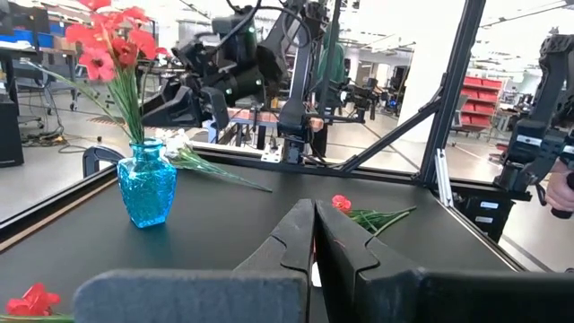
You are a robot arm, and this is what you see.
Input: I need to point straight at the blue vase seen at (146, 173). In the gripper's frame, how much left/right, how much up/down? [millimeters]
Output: left by 216 millimeters, down by 100 millimeters
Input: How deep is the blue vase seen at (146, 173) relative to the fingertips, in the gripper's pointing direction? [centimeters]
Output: roughly 29 centimeters
